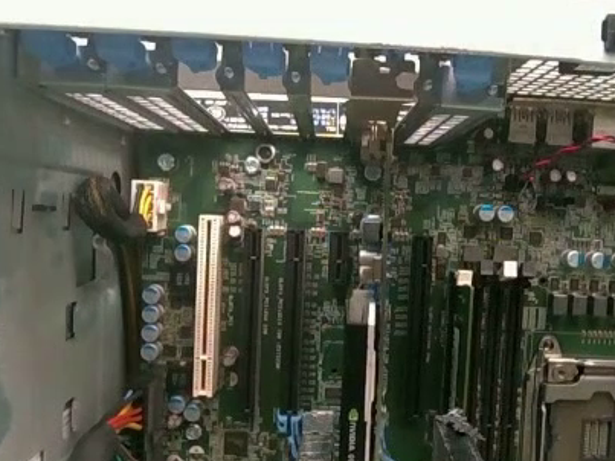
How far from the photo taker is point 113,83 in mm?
188

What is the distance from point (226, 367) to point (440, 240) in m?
0.121

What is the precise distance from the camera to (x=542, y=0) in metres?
0.143

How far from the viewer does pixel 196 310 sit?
0.288m

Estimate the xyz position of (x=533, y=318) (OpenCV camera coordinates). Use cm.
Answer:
(11.4, 4.4, 29.3)

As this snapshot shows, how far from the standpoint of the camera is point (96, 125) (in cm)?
25.5

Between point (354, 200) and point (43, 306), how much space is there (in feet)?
0.477

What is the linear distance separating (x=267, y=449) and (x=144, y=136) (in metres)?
0.165

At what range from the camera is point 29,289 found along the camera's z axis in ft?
0.683

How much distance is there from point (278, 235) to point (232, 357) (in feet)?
0.205

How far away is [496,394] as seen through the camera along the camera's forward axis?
0.953ft

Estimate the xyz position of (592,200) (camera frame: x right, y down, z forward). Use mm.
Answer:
(143, -15, 291)

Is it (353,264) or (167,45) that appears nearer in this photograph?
(167,45)

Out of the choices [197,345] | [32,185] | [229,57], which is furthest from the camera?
[197,345]

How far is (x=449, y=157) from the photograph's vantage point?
293 mm

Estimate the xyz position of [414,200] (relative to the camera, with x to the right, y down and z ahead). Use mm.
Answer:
(53, -15, 294)

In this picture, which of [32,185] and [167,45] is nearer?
[167,45]

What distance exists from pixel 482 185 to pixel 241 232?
0.120 metres

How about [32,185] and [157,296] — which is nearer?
[32,185]

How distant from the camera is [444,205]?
293 mm

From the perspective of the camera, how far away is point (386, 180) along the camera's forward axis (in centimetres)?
24.5

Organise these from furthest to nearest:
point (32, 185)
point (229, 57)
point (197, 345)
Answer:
point (197, 345) > point (32, 185) > point (229, 57)

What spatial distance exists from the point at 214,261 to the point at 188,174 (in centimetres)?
4.6
